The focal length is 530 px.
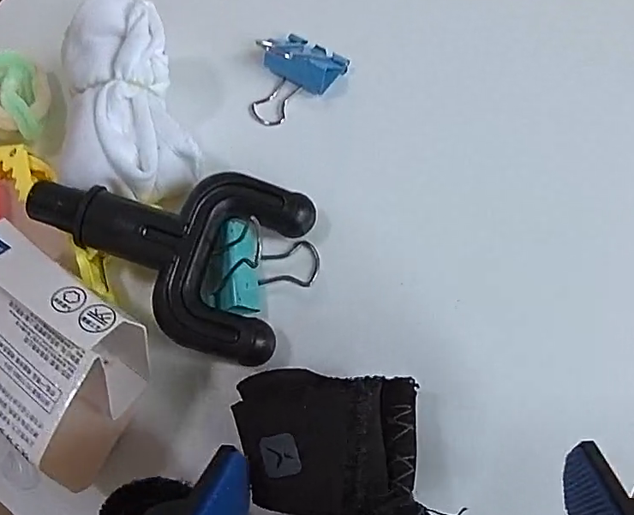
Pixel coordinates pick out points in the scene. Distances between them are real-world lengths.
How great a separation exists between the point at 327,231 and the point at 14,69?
135mm

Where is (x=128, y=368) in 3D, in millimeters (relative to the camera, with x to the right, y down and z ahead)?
(-52, 29, 135)

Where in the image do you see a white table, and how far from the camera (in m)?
[489,21], 0.171 m

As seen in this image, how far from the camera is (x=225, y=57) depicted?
18.1 centimetres

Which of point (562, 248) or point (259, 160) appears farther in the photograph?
point (259, 160)

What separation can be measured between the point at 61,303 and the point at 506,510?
0.424 feet

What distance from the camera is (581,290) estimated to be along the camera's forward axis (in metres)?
0.139

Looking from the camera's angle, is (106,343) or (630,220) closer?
(106,343)

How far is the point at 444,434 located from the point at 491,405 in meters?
0.015

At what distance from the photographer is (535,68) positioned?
16.3 centimetres

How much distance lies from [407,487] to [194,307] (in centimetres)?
7.1

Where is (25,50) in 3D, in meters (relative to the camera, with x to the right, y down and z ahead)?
(-0.138, -0.098, 0.204)

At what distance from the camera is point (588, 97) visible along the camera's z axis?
0.157 metres

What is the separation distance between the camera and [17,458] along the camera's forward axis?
0.490 ft

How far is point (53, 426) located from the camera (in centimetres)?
11.1

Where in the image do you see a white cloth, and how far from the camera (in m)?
[121,107], 0.147 m

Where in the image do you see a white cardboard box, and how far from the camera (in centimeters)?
(35, 347), 11.9 centimeters

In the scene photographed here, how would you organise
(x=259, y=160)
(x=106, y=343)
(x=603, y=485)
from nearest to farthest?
1. (x=603, y=485)
2. (x=106, y=343)
3. (x=259, y=160)

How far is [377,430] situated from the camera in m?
0.112

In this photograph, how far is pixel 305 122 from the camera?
6.57 inches

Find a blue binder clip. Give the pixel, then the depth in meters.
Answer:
(301, 64), 0.165 meters
